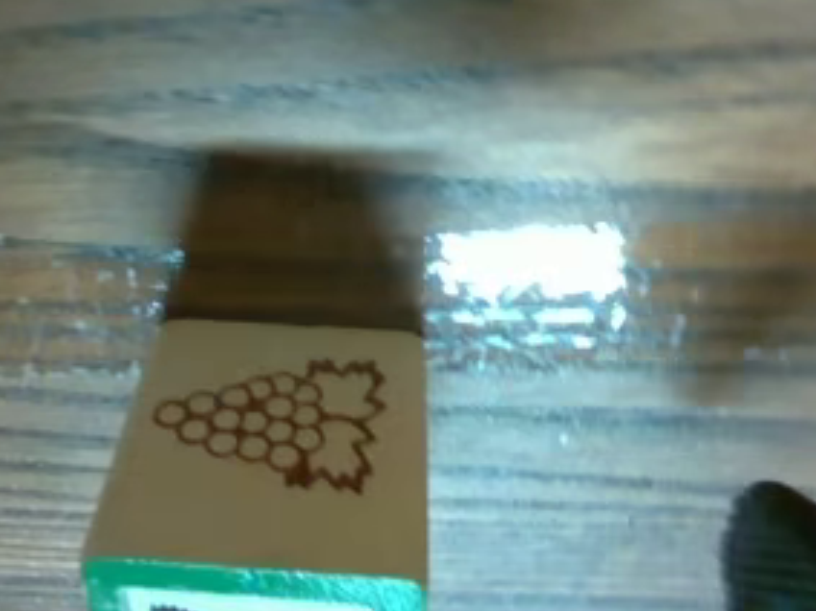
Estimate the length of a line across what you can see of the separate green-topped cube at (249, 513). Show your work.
True size ≈ 2.8 cm
Endpoints: (99, 513), (425, 513)
Size in the image = 425 − 99 = 326 px
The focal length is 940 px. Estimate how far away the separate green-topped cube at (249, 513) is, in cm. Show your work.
Depth = focal length × true size ÷ size in the image = 940 × 2.8 ÷ 326 = 8.1 cm
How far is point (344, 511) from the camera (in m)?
0.079
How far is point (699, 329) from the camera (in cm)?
9.9
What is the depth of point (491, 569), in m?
0.123
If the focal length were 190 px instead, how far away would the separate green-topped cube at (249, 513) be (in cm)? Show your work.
Depth = focal length × true size ÷ size in the image = 190 × 2.8 ÷ 326 = 1.6 cm
